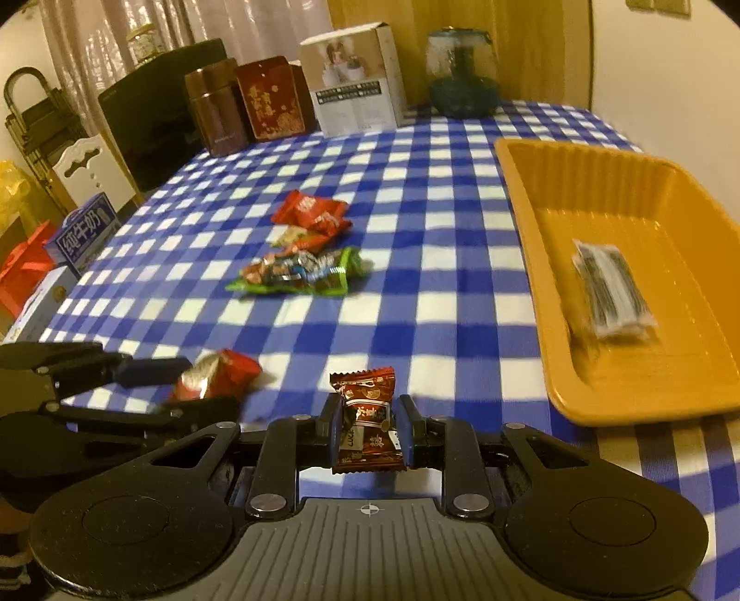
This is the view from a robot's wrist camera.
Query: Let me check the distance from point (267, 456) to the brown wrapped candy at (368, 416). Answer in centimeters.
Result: 6.6 centimeters
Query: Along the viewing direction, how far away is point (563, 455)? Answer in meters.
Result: 0.071 meters
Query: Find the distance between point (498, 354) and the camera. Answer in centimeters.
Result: 20.2 centimeters
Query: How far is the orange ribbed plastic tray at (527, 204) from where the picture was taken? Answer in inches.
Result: 7.7 inches
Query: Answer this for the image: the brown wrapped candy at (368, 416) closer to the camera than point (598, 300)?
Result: Yes
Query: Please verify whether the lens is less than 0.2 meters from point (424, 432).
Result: Yes
